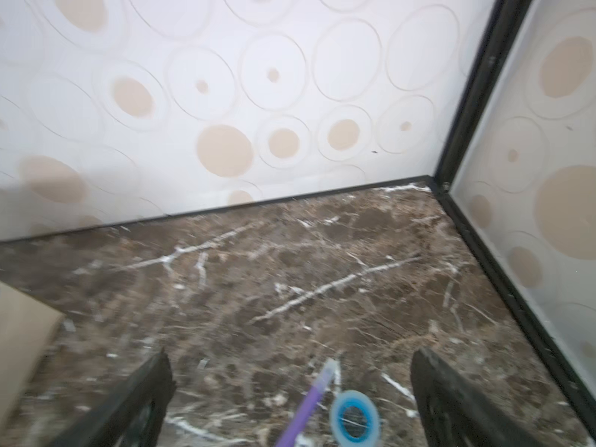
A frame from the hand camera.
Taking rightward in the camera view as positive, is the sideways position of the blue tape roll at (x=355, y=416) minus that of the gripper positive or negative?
positive
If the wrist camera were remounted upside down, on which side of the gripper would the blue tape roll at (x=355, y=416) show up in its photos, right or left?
left
